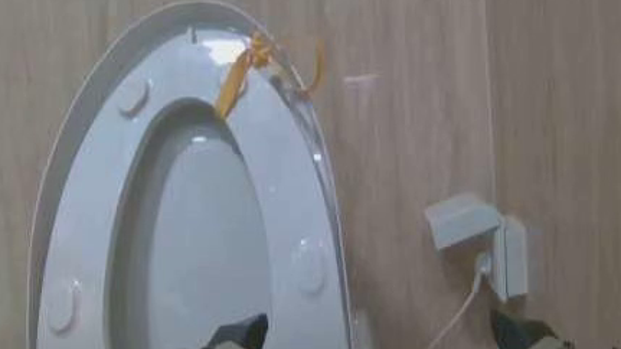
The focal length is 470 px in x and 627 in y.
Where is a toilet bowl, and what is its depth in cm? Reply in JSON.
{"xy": [188, 221], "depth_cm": 62.3}
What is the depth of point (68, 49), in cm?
86.0
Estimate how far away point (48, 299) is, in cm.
55.6
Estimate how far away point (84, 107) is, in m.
0.610
